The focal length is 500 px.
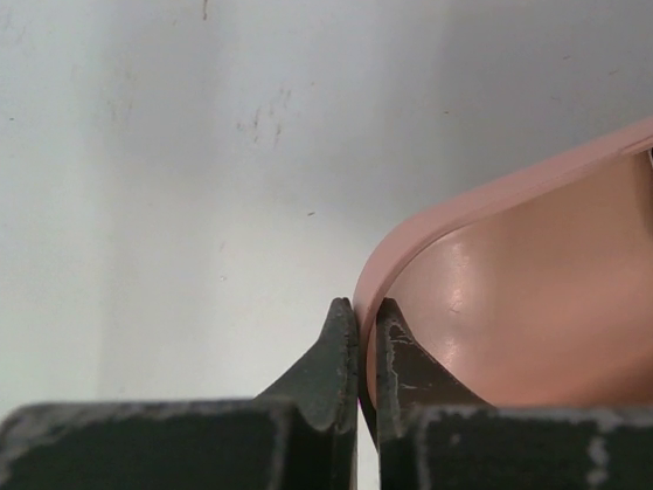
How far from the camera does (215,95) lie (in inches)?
10.40

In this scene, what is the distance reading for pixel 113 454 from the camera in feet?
0.110

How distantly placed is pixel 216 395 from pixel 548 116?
214 mm

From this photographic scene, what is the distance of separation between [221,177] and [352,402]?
207 mm

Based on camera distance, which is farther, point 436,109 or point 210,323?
point 210,323

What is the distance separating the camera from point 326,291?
24.7 cm

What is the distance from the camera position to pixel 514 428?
0.105 ft

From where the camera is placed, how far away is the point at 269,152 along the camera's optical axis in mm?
254

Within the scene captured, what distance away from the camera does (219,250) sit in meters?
0.270

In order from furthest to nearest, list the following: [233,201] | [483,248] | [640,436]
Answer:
[233,201], [483,248], [640,436]

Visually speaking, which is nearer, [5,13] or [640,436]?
[640,436]

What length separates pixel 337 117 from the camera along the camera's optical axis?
23.9 cm

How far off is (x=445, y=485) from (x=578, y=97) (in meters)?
0.206

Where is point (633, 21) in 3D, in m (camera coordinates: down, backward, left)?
(-0.088, -0.186, -0.121)

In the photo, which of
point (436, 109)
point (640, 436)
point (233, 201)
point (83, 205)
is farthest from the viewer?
point (83, 205)

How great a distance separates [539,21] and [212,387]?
23.9cm

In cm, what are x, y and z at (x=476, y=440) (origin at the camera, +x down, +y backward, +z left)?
(1.3, -3.2, -1.0)

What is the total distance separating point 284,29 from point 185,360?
181 mm

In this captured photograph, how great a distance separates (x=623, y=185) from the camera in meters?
0.155

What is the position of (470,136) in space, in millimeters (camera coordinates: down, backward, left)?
(-48, -215, -63)

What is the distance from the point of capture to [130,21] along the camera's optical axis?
0.282 m

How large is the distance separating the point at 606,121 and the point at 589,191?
0.057 meters

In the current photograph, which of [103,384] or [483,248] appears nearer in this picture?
[483,248]
